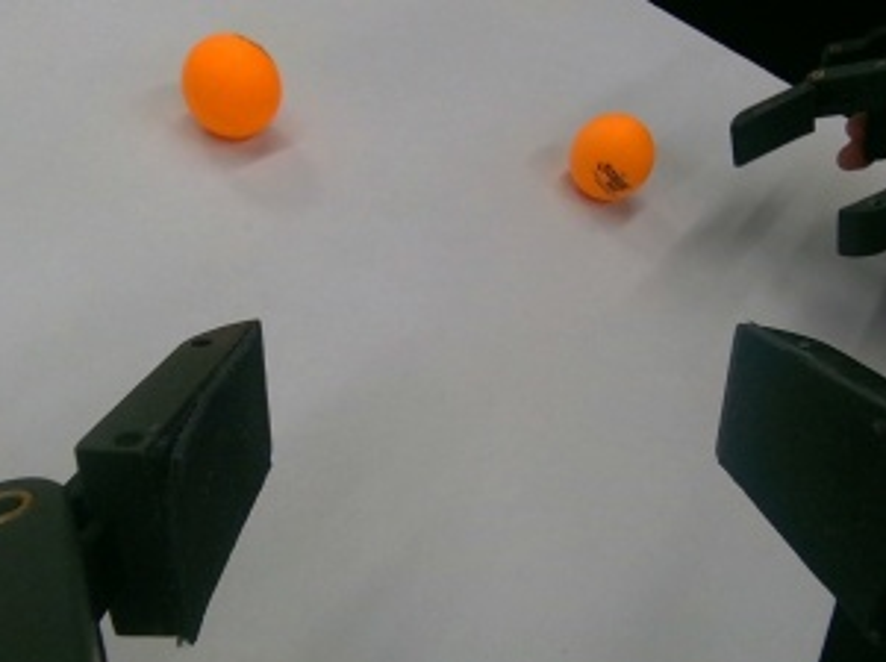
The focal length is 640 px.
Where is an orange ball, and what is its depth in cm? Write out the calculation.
Location: (234, 83)
Edge pixels: (196, 119), (263, 53)
Size in the image = sqrt((263 - 196)^2 + (119 - 53)^2) = 94 px
Physical size ≈ 3.8 cm
Distance = focal length * physical size / size in the image = 640 * 3.8 / 94 = 25.9 cm
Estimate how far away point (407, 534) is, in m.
0.195
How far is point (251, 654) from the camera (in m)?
0.165
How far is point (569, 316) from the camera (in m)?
0.267
